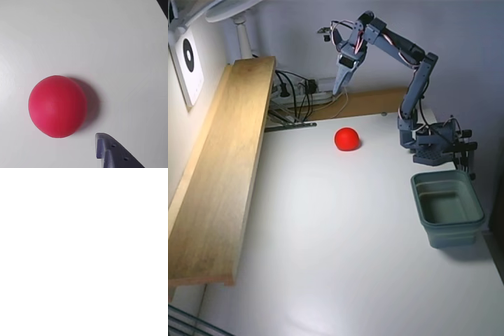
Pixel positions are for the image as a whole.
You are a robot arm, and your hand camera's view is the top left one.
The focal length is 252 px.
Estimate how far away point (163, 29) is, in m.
0.286
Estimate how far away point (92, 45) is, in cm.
28.5
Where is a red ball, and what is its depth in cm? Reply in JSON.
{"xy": [58, 104], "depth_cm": 23.2}
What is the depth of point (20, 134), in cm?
28.3
